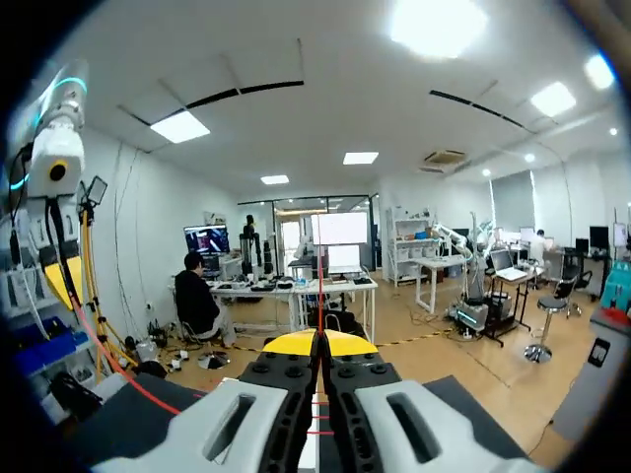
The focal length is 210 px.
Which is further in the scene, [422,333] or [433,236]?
[433,236]

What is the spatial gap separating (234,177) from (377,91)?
3.669 m

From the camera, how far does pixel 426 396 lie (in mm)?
42

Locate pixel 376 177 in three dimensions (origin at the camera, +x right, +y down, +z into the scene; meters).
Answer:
(1.395, -1.591, 4.933)

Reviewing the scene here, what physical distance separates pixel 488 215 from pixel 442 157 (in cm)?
296.7

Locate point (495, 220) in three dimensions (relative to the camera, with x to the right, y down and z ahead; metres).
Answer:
(5.055, -0.605, 4.409)

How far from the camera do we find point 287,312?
3290 millimetres

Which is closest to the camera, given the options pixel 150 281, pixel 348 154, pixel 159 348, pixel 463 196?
pixel 159 348

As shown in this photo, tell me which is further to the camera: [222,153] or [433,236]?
[222,153]

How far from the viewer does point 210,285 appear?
6.667 ft

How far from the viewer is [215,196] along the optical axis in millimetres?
4605

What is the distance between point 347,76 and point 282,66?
0.579 meters

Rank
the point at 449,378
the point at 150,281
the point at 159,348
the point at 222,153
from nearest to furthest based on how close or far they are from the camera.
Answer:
1. the point at 449,378
2. the point at 159,348
3. the point at 150,281
4. the point at 222,153

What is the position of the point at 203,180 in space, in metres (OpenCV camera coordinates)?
(-2.590, -1.336, 3.944)

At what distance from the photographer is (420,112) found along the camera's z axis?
1.918 metres

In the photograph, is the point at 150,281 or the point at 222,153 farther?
the point at 222,153

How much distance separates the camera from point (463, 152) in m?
2.877

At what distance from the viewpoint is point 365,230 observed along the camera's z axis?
89.11 inches

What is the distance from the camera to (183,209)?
3.216 metres

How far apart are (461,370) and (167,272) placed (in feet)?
13.126

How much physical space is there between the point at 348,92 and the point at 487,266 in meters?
2.756

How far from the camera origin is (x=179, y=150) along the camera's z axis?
2.345 metres

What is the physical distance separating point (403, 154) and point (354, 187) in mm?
2222
